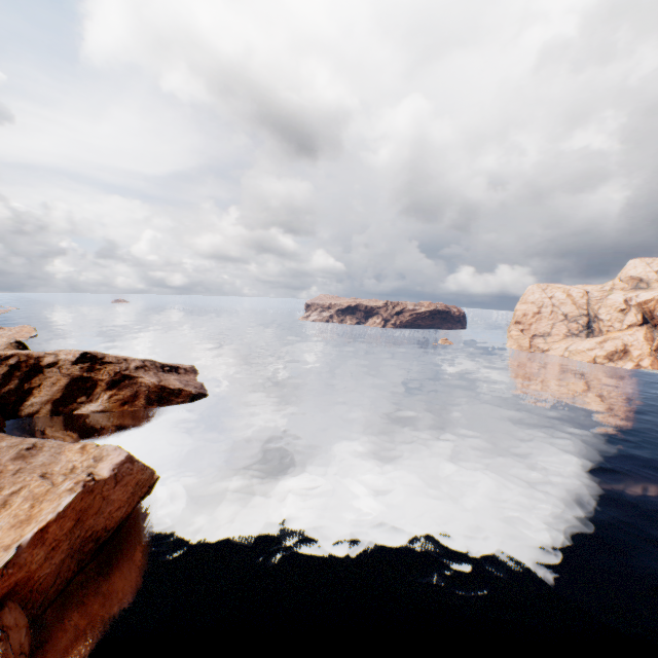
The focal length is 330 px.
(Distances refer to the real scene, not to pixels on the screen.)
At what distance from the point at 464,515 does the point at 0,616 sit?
3646cm

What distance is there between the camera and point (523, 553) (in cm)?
2983

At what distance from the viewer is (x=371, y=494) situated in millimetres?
37344

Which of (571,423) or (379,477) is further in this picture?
(571,423)

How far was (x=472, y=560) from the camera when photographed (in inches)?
1133

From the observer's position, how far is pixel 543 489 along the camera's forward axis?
1560 inches

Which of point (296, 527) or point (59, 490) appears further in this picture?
point (296, 527)

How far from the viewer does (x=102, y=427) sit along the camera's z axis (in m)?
50.5

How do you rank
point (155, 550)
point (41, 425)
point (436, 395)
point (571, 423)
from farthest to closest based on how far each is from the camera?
point (436, 395), point (571, 423), point (41, 425), point (155, 550)

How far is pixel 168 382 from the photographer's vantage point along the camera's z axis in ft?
202

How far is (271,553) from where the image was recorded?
28578 millimetres

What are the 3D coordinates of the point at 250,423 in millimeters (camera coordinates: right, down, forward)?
(-13006, 15557, 54406)

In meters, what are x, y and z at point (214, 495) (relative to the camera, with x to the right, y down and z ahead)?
(-12.53, 18.15, 35.97)

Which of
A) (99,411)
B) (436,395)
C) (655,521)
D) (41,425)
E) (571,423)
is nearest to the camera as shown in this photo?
(655,521)

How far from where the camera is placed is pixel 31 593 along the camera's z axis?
2131 cm

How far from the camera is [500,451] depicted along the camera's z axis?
159 feet

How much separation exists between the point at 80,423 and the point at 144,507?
89.4ft

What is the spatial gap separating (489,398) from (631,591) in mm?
47495

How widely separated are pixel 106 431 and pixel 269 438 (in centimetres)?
2450

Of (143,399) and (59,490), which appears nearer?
(59,490)

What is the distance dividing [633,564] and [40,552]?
46837mm

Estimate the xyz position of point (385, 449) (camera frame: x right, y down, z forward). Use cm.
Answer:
(811, 1748, 4759)

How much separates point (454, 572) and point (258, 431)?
3257cm
